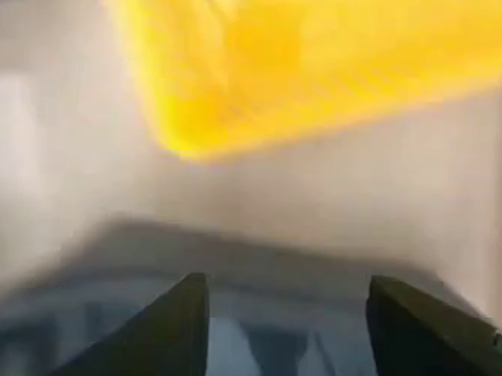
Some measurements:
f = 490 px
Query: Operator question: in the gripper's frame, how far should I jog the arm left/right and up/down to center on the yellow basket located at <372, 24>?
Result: right by 3.9 cm / up by 5.6 cm
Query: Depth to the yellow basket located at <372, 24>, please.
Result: 19.7 cm
